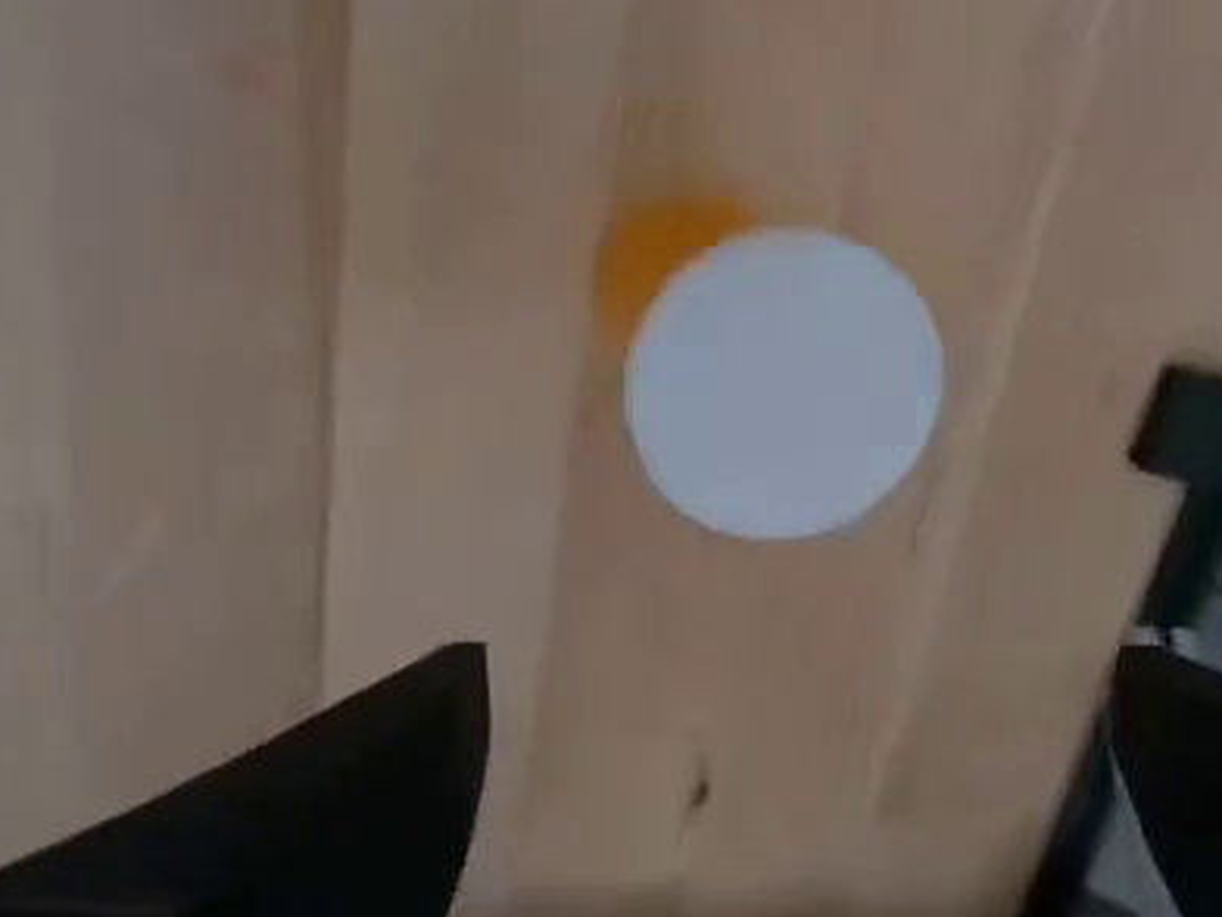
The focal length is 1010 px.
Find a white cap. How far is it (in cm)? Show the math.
Location: (784, 363)
Edge pixels: (784, 229), (784, 538)
Span in pixels = 538 − 229 = 309 px
Physical span ≈ 4.6 cm
Distance from the camera = focal length × physical span ÷ span in pixels = 1010 × 4.6 ÷ 309 = 15.0 cm
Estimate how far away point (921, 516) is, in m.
0.237
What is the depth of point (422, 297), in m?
0.189
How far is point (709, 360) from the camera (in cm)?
14.2
